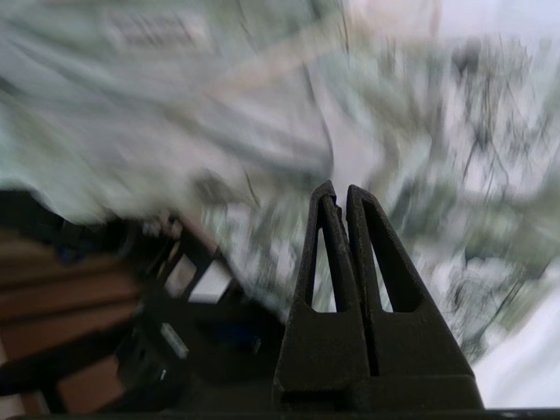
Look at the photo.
How far does the blurred shirt at (x=465, y=146) lie from the point of view of this shot? Answer in a sentence.
Relative to the camera, the blurred shirt at (x=465, y=146) sits at a depth of 293 millimeters.
Depth estimate for the point at (x=492, y=102), please. Answer in a sentence.
The camera sees the point at (x=492, y=102) at a depth of 289 millimeters.
Could you check if the point at (x=511, y=394) is closer to the camera than 400 millimeters?
Yes.
As seen in the photo, which lies farther from the camera: the point at (x=152, y=325) or the point at (x=503, y=266)? Answer in a sentence.
As for the point at (x=152, y=325) and the point at (x=503, y=266), the farther away is the point at (x=152, y=325).
Range to the point at (x=14, y=381)? Answer in a sentence.
In this image, the depth of the point at (x=14, y=381) is roughly 334 millimeters.
What depth does the camera see the point at (x=494, y=18) at? Answer in a sentence.
Relative to the camera, the point at (x=494, y=18) sits at a depth of 300 millimeters.
